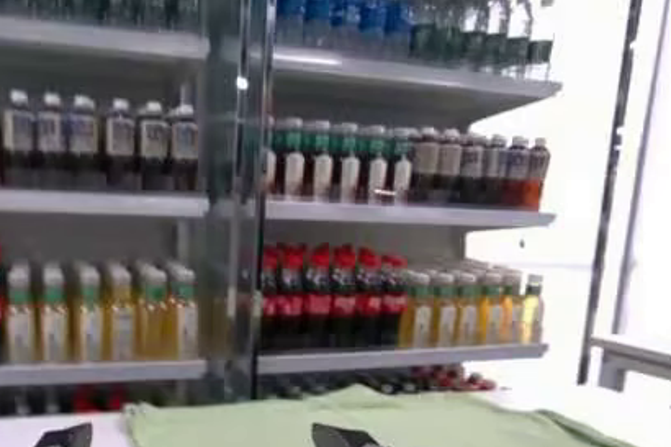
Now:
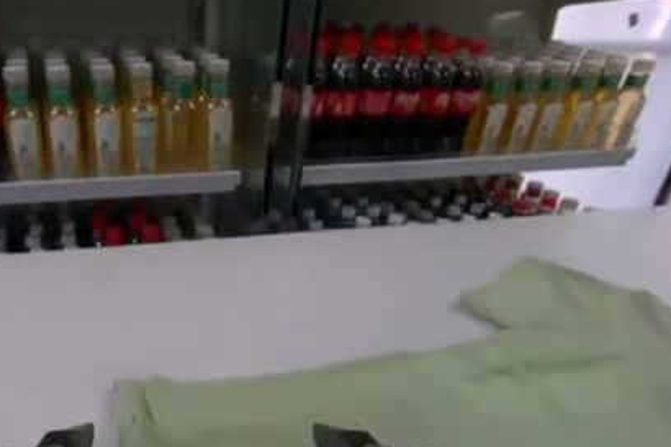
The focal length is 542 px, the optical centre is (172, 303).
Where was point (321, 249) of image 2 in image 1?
[259, 417]
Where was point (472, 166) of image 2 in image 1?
[409, 357]
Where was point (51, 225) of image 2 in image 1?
[37, 405]
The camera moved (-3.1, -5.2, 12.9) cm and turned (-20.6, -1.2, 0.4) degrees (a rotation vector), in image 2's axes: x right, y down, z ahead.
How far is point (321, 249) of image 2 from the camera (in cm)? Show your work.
Match in image 1: (259, 417)
Lens distortion: small
Without the rotation = (259, 417) rotated by (20.6, 1.2, -0.4) degrees = (270, 219)
Disparity in x = 270 − 321 = -51 px
Pixels from centre = 270 − 172 = 98 px
Depth = (focal length × move right − pixels from centre × move ahead) ÷ disparity = (542 × (-3.1) − 98 × 12.9) ÷ (-51) = (-1680.2 − 1264.2) ÷ (-51) = -2944.4 ÷ (-51) = 57.7 cm
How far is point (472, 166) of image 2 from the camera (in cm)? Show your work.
Match in image 1: (409, 357)
Lens distortion: small
Without the rotation = (409, 357) rotated by (20.6, 1.2, -0.4) degrees = (430, 156)
Disparity in x = 430 − 472 = -42 px
Pixels from centre = 430 − 172 = 258 px
Depth = (focal length × move right − pixels from centre × move ahead) ÷ disparity = (542 × (-3.1) − 258 × 12.9) ÷ (-42) = (-1680.2 − 3328.2) ÷ (-42) = -5008.4 ÷ (-42) = 119.2 cm
